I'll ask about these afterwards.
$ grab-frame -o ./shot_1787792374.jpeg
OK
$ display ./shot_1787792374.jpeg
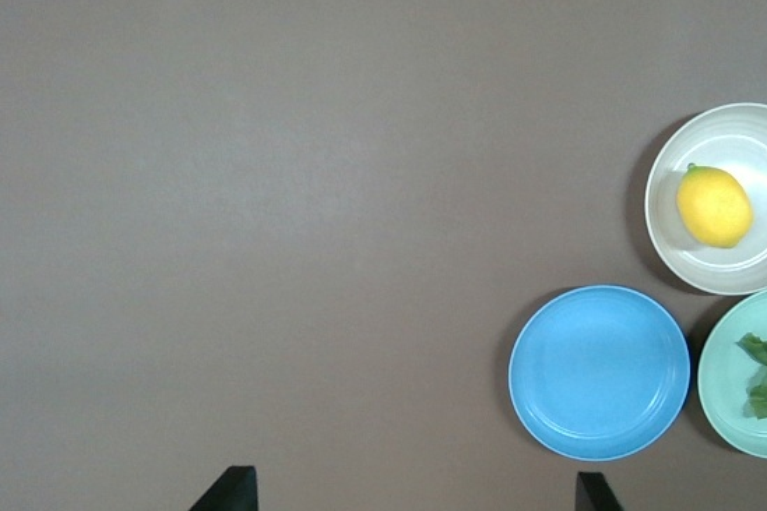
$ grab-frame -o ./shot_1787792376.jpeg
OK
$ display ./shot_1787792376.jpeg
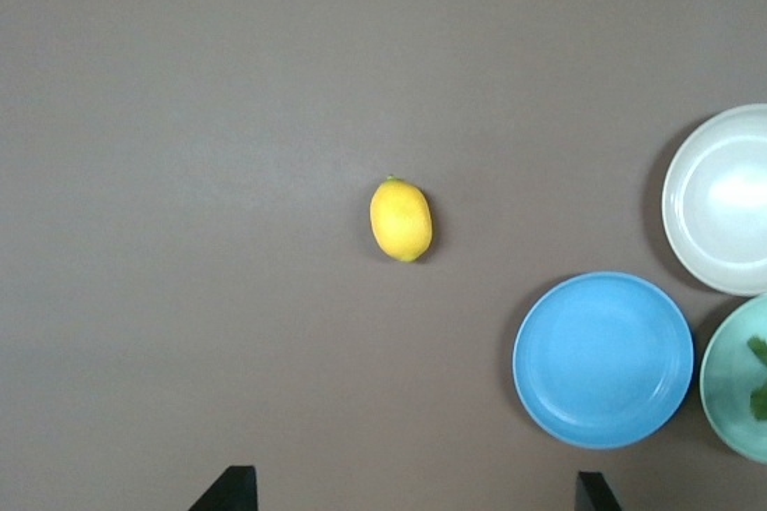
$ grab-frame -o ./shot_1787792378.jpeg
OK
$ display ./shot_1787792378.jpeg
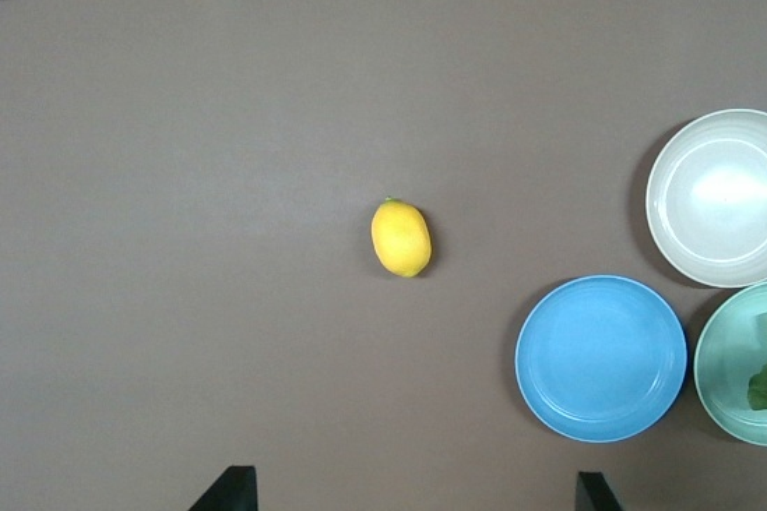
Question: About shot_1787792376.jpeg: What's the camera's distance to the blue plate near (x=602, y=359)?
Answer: approximately 0.611 m

